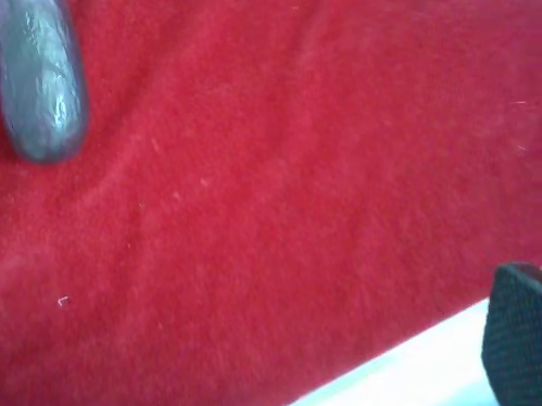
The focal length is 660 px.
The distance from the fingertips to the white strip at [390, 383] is 0.30 m.
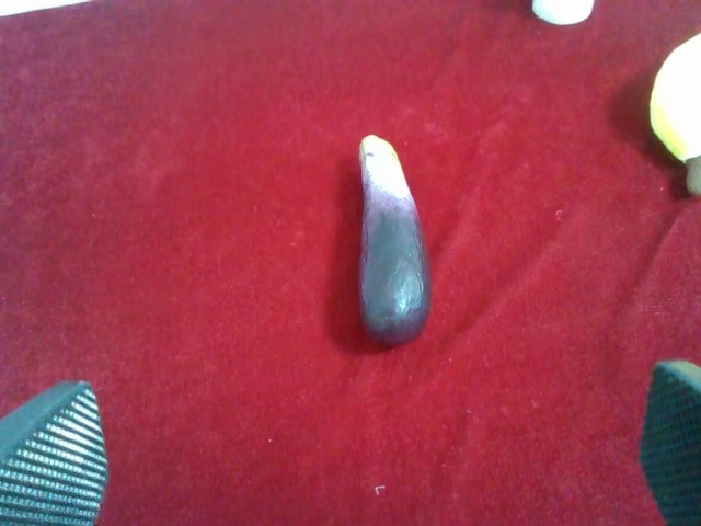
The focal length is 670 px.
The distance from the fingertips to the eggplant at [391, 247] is 0.27 m.
